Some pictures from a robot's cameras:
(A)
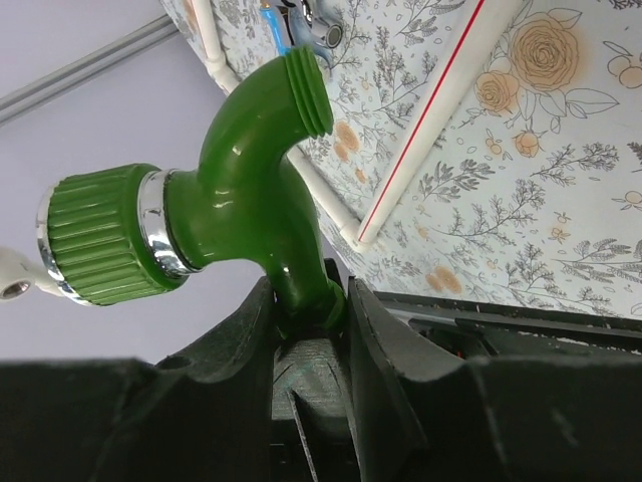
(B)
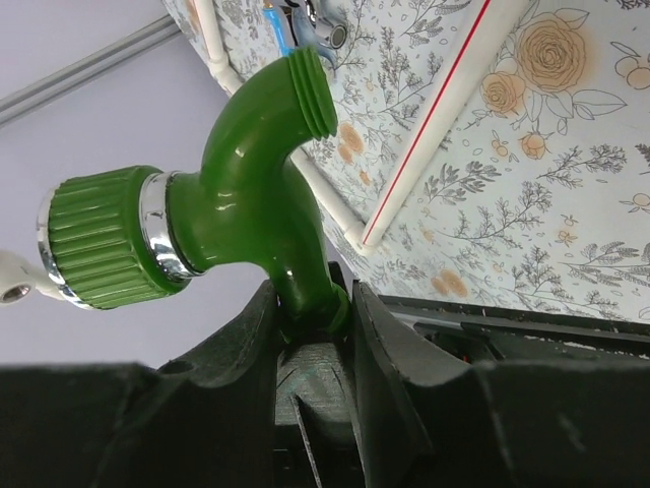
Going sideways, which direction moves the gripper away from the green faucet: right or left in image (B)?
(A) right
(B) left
(A) right
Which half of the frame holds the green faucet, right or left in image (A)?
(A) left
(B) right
(A) left
